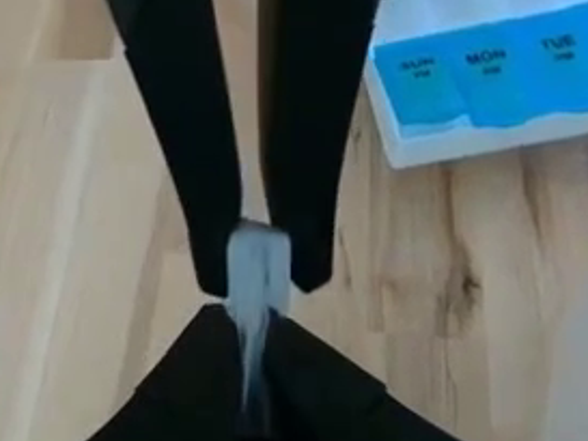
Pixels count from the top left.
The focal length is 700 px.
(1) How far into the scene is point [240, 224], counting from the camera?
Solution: 93 millimetres
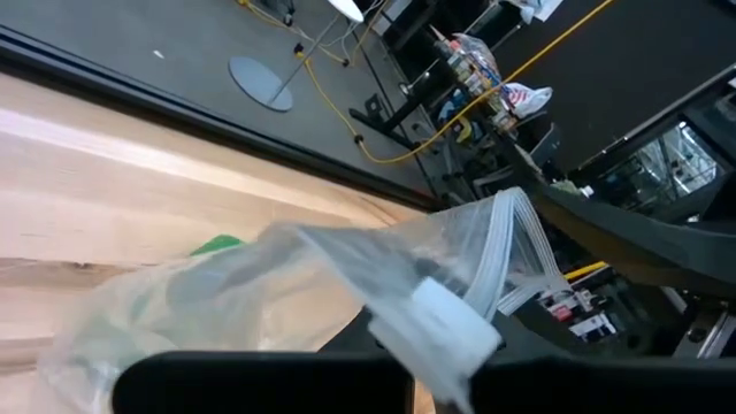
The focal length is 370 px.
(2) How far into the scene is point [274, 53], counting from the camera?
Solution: 2445 millimetres
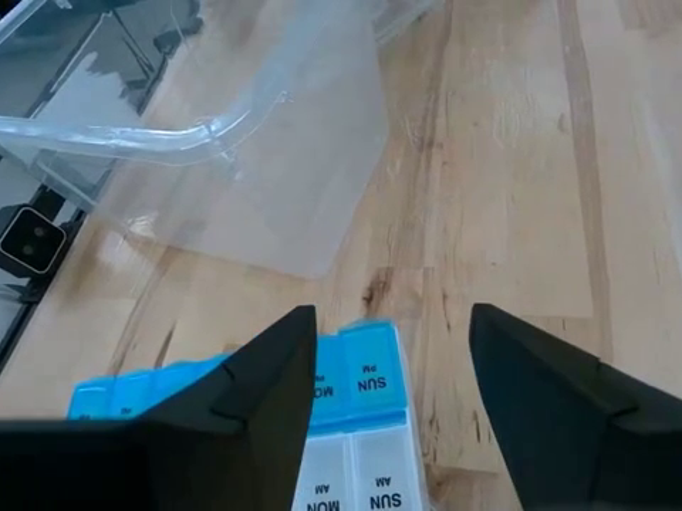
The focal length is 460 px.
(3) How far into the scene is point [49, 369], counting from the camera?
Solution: 341 millimetres
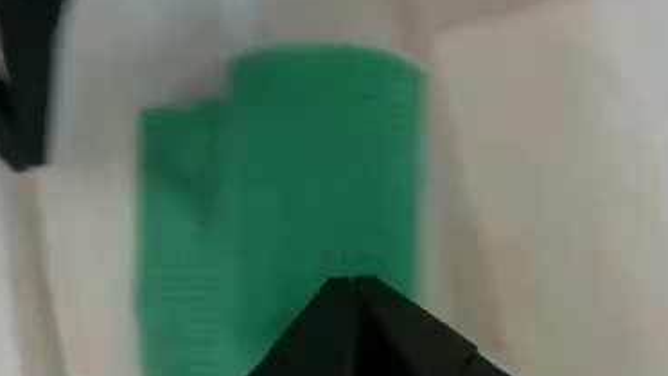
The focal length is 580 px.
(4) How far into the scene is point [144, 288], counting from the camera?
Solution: 152 millimetres
